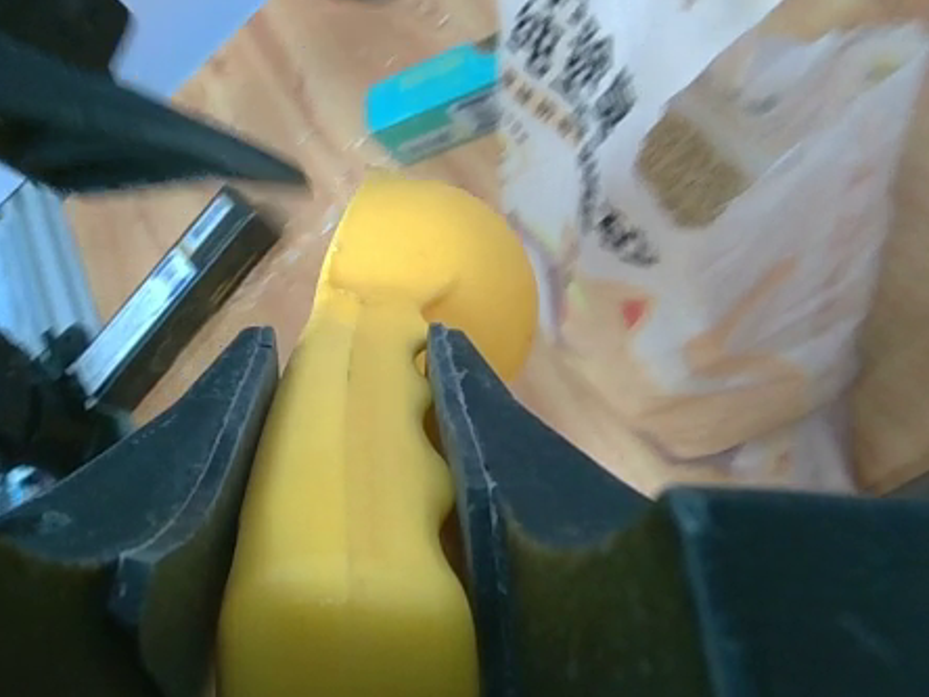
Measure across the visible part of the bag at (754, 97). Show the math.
Real size ≈ 17.5 cm
Edges: (505, 140), (925, 68)
Size in the image = sqrt((925 - 505)^2 + (140 - 68)^2) = 426 px
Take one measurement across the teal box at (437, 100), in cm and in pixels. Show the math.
Real size ≈ 5.8 cm
Edges: (422, 63), (455, 145)
Size in the image = sqrt((455 - 422)^2 + (145 - 63)^2) = 88 px
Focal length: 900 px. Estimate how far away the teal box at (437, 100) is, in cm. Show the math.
Depth = focal length * real size / size in the image = 900 * 5.8 / 88 = 59.3 cm
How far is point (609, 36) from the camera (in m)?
0.329
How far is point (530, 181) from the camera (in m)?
0.420
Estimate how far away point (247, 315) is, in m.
0.667
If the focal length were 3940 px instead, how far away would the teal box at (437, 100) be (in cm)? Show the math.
Depth = focal length * real size / size in the image = 3940 * 5.8 / 88 = 259.7 cm
